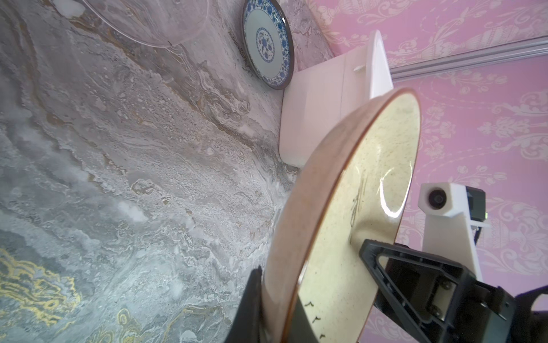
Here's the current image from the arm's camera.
Operator: Say how far the surface at <422, 197> is from the surface at <440, 25>. [meters] Format: JSON
Robot: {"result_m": 0.573}
Operator: Find the depth of the surface at <422, 197>. [meters] Format: JSON
Robot: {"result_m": 0.216}
Operator: I'd like the distance from the camera to the surface at <489, 37>. [meters] Format: JSON
Robot: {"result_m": 0.530}
Operator: Relative to the camera, is the surface at <440, 25> nearer than the surface at <84, 265>? Format: JSON
Robot: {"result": false}
Operator: How far is the surface at <90, 221> from me, looking through this camera? [meters] Format: JSON
Robot: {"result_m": 0.179}
Operator: How far does the camera sit from the surface at <78, 19>? [meters] Format: JSON
Robot: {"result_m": 0.168}
Operator: What's the camera depth reading for the surface at <102, 328>? [meters] Format: JSON
Robot: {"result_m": 0.188}
